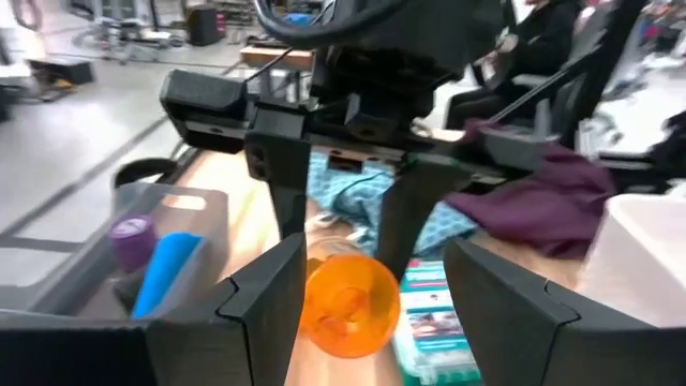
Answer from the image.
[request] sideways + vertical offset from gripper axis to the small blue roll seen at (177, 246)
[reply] Aligning the claw with the small blue roll seen at (177, 246) in gripper coordinates takes 179 mm to the left and 110 mm down.
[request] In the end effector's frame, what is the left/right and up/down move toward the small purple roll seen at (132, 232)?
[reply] It's 248 mm to the left and 113 mm down in the gripper's frame.
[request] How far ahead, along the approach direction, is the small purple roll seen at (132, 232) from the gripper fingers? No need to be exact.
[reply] Approximately 250 mm.
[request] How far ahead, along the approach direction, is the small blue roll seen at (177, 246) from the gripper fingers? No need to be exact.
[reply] Roughly 211 mm ahead of the tips.
